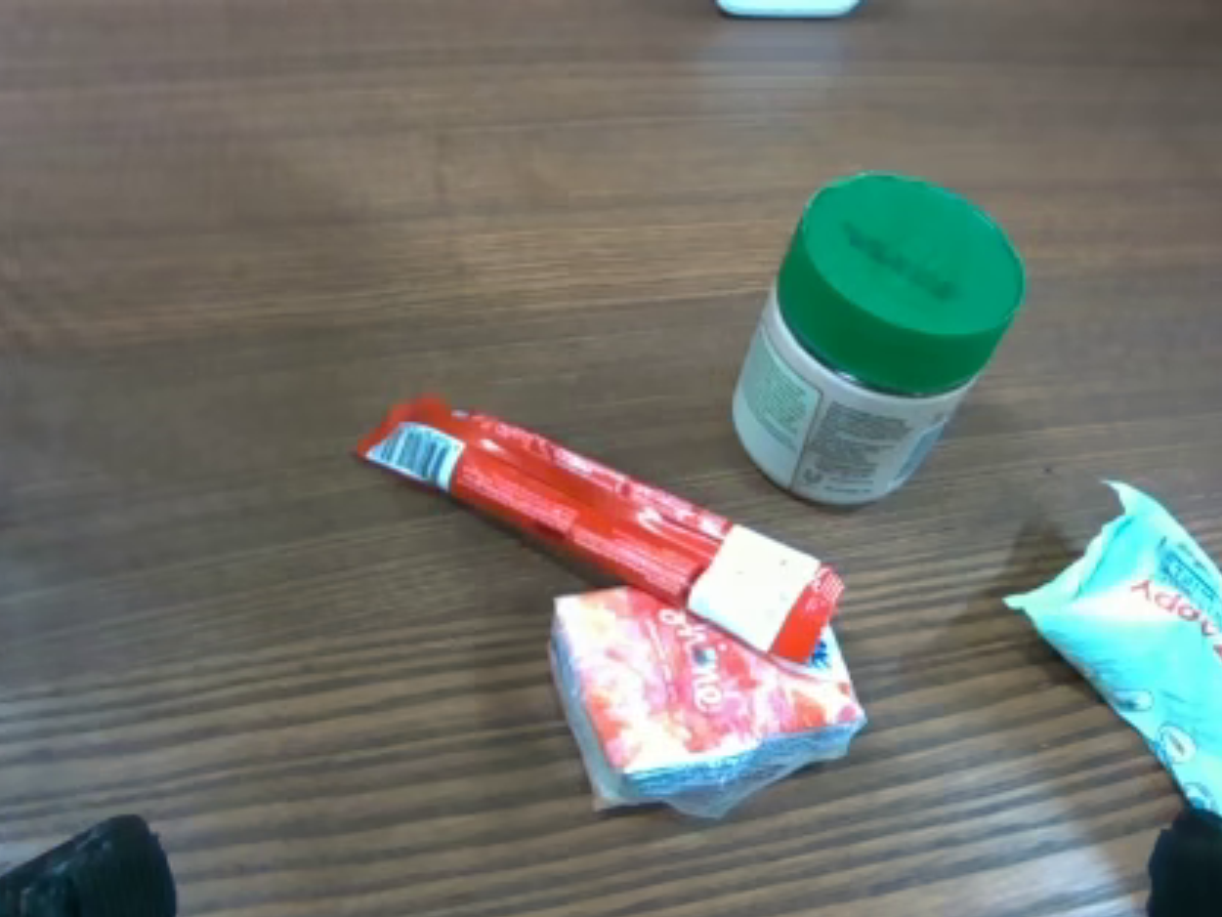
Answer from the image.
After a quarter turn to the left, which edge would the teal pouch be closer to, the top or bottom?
top
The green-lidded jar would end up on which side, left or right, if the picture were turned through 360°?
right
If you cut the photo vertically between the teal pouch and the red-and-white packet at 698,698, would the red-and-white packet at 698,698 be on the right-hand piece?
no
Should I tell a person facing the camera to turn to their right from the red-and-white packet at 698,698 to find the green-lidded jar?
no
